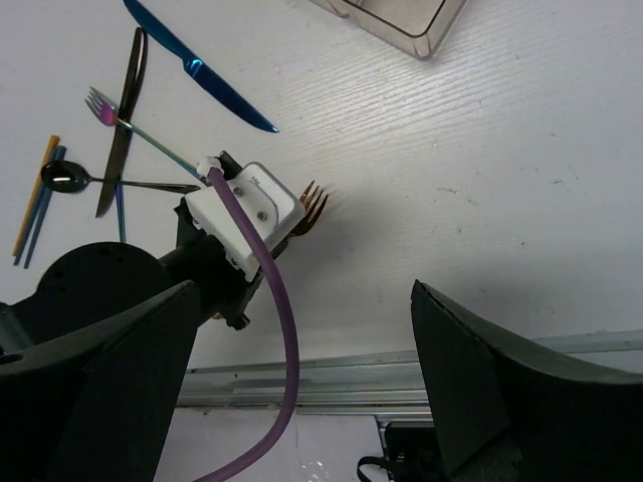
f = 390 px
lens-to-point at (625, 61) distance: 28.1cm
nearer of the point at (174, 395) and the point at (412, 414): the point at (174, 395)
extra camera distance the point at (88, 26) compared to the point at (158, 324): 31.1cm
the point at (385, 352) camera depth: 38.4cm
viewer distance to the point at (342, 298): 38.7cm
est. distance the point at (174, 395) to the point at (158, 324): 2.8cm
